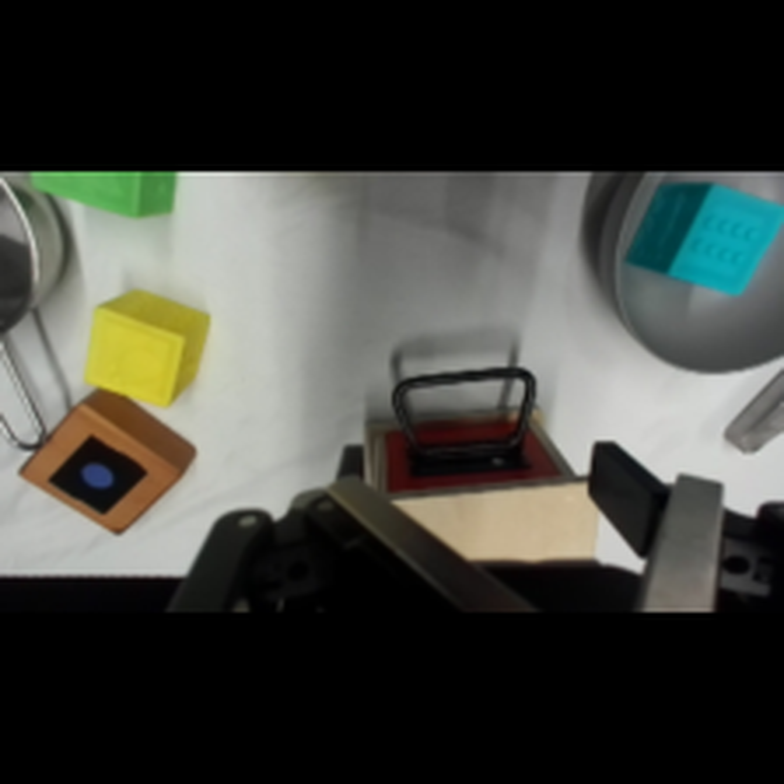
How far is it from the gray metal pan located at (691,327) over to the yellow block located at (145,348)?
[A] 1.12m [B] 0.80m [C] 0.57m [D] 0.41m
D

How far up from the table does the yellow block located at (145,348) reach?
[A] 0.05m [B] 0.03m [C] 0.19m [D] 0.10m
A

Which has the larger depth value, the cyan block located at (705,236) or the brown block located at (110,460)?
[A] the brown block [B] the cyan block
A

